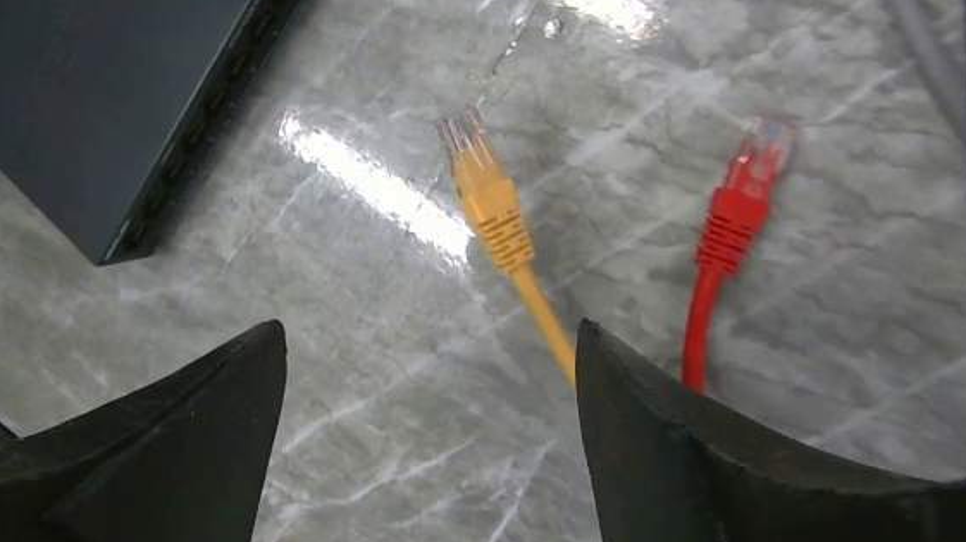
Zoomed in at the bottom of this image and scrolling up, which of the switch or the yellow plug seen at column 486, row 191 comes into view first?
The yellow plug
If I put my fingers on the left side of the red plug seen at column 741, row 210, from the camera's view, are they between the red plug seen at column 741, row 210 and the yellow plug seen at column 486, row 191?
Yes
Counting items across the picture from one side, which side, right or left, should you count from for the switch to be counted after the red plug seen at column 741, row 210?
Right
Should a centred tool travel away from or towards the left side of the frame to grab the switch?
Towards
